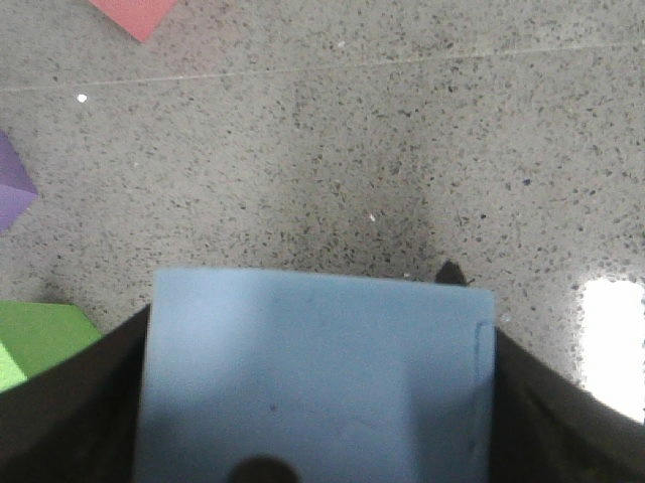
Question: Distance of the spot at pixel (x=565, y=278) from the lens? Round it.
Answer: 0.20 m

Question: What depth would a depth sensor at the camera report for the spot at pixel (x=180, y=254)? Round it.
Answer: 0.26 m

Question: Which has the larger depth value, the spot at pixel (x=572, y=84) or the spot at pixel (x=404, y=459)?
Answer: The spot at pixel (x=572, y=84)

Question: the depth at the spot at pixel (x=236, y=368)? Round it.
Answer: 0.08 m

